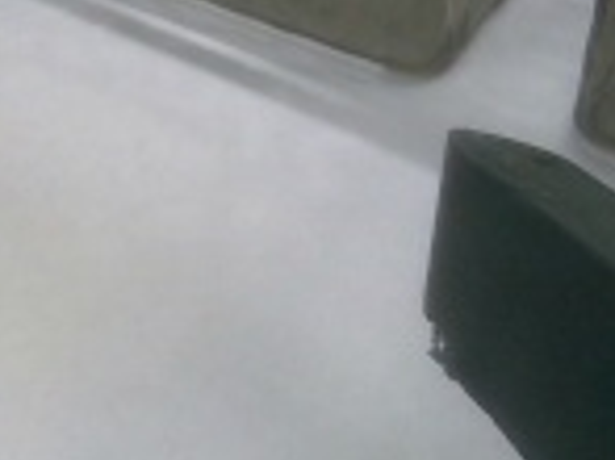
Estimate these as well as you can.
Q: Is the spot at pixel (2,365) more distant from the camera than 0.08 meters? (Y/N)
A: Y
